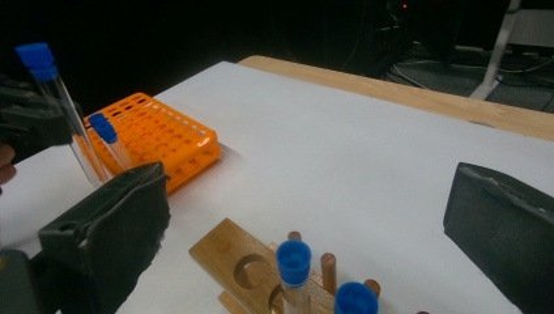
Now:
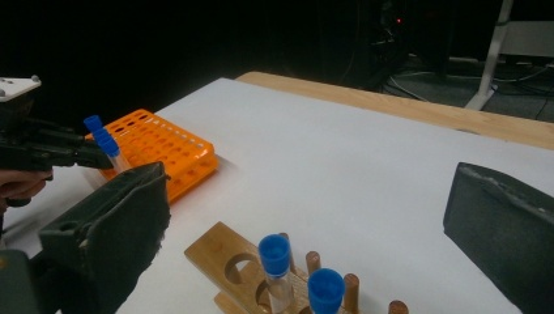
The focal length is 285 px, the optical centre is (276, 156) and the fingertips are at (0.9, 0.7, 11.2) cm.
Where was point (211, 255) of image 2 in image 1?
[218, 256]
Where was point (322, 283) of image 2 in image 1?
[349, 297]
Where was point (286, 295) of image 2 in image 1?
[303, 303]
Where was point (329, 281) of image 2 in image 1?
[359, 297]
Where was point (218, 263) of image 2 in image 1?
[227, 265]
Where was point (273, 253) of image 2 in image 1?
[291, 260]
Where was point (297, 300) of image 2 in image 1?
[314, 309]
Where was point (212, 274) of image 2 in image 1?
[220, 276]
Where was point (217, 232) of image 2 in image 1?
[224, 229]
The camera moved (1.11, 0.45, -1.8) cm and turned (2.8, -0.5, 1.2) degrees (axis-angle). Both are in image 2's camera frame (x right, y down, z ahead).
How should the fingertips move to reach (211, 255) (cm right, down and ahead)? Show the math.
In image 1: (218, 256)
Lens distortion: small
With the camera's turn undone = (218, 256) rotated by (-2.8, 0.5, -1.2) degrees = (222, 273)
Shift in y = 273 - 255 = 18 px
Pixels from centre = 273 - 156 = 117 px
Depth = (focal length * move down - pixels from centre * move ahead) / shift = (285 * 0.45 - 117 * (-1.8)) / 18 = (128.25 - (-210.6)) / 18 = 338.85 / 18 = 18.8 cm
Right of the camera = (x - centre x) * depth / focal length = (211 - 276) * 18.8 / 285 = -4.3 cm
Down from the camera = (y - centre y) * depth / focal length = (255 - 156) * 18.8 / 285 = 6.5 cm
From the fingertips = (right, down, depth) - fingertips = (-4.3, 6.5, 18.8) - (0.9, 0.7, 11.2) = (-5.2, 5.8, 7.6) cm
Would the fingertips close on that exact spot? no
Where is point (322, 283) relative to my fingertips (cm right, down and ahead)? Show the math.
In image 1: (349, 297)
Lens distortion: small
With the camera's turn undone = (349, 297) rotated by (-2.8, 0.5, -1.2) degrees = (357, 313)
Shift in x = 357 - 322 = 35 px
Pixels from centre = 357 - 276 = 81 px
Depth = (focal length * move right - pixels from centre * move ahead) / shift = (285 * 1.11 - 81 * (-1.8)) / 35 = (316.35 - (-145.8)) / 35 = 462.15 / 35 = 13.2 cm
Right of the camera = (x - centre x) * depth / focal length = (322 - 276) * 13.2 / 285 = 2.1 cm
Down from the camera = (y - centre y) * depth / focal length = (283 - 156) * 13.2 / 285 = 5.9 cm
From the fingertips = (right, down, depth) - fingertips = (2.1, 5.9, 13.2) - (0.9, 0.7, 11.2) = (1.2, 5.2, 2.0) cm
Would the fingertips close on that exact spot? no
